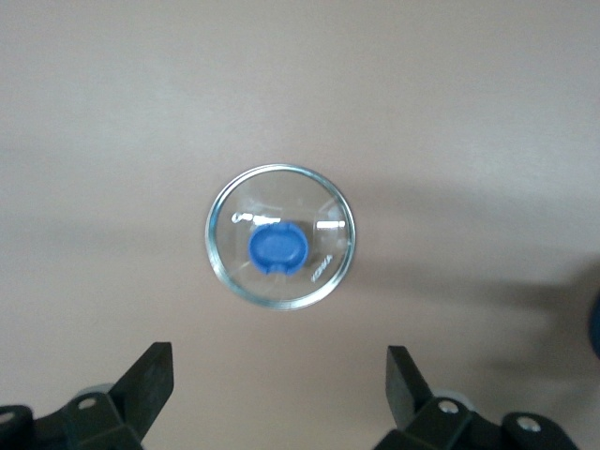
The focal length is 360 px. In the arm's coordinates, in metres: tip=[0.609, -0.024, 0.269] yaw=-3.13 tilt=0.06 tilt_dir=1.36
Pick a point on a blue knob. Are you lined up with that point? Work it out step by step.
Blue knob: pixel (277, 246)
Going straight down, the gripper lands at: (295, 259)
Error right in the image: about -0.018 m
Error up in the image: about 0.015 m
Image right, in the arm's axes = (cos(yaw), sin(yaw)) = (cos(-3.13), sin(-3.13)) = (-1.000, -0.012)
Image up, in the arm's axes = (-sin(yaw), cos(yaw)) = (0.012, -1.000)
Move = error right * image right + error up * image up = -0.018 * (-1.000, -0.012) + 0.015 * (0.012, -1.000) = (0.018, -0.015) m
New position = tip + move = (0.609, -0.024) + (0.018, -0.015) = (0.627, -0.039) m
Length of the move = sqrt(0.018^2 + (-0.015)^2) = 0.023 m
Lined up (within 0.02 m)? 0.023 >= 0.02, so no
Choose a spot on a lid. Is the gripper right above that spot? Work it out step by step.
Lid: pixel (279, 225)
Going straight down, the gripper lands at: (295, 259)
Error right in the image: about -0.015 m
Error up in the image: about 0.036 m
Image right, in the arm's axes = (cos(yaw), sin(yaw)) = (cos(-3.13), sin(-3.13)) = (-1.000, -0.012)
Image up, in the arm's axes = (-sin(yaw), cos(yaw)) = (0.012, -1.000)
Move = error right * image right + error up * image up = -0.015 * (-1.000, -0.012) + 0.036 * (0.012, -1.000) = (0.015, -0.036) m
New position = tip + move = (0.609, -0.024) + (0.015, -0.036) = (0.624, -0.060) m
Length of the move = sqrt(0.015^2 + (-0.036)^2) = 0.039 m
Lined up (within 0.02 m)? 0.039 >= 0.02, so no
